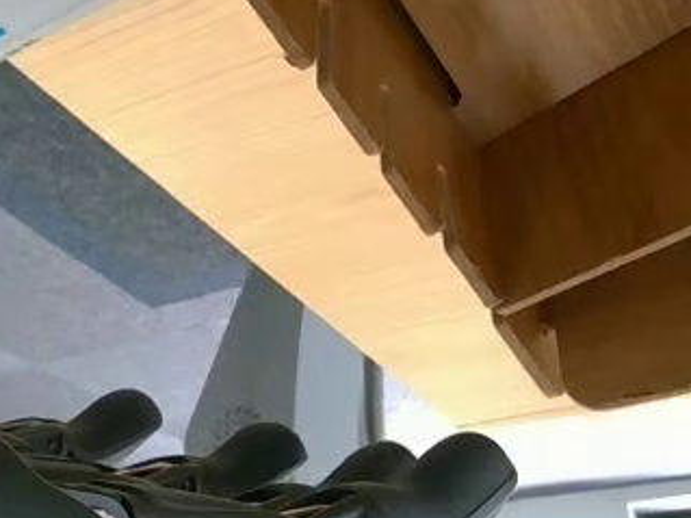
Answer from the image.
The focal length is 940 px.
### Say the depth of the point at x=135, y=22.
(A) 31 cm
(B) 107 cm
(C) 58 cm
(A)

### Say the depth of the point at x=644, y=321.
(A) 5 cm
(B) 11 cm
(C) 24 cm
(C)

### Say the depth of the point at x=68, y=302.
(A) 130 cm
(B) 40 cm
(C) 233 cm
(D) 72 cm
(C)

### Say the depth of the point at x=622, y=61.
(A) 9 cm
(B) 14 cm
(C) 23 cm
(C)

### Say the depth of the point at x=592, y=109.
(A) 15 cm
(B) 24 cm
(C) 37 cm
(B)

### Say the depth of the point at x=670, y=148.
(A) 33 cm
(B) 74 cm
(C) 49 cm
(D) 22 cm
(D)

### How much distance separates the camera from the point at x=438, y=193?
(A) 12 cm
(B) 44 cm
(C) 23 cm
(C)

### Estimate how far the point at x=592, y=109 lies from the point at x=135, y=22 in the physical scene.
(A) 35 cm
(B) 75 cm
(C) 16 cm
(C)

